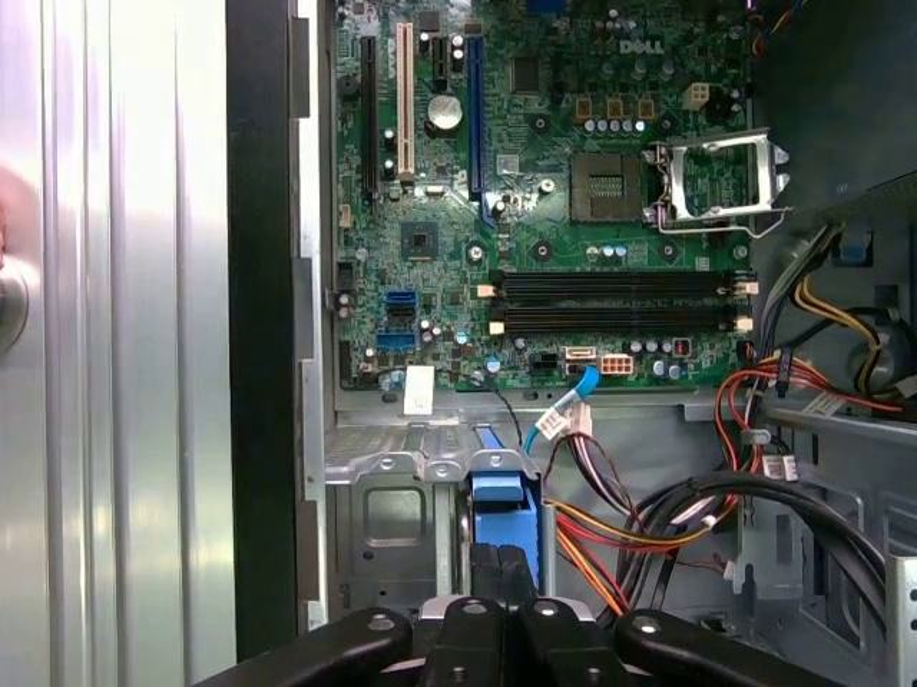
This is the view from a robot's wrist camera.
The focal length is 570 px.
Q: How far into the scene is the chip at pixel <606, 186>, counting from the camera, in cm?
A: The chip at pixel <606, 186> sits about 33.2 centimeters away.
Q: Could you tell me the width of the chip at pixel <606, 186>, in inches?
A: 1.6 inches
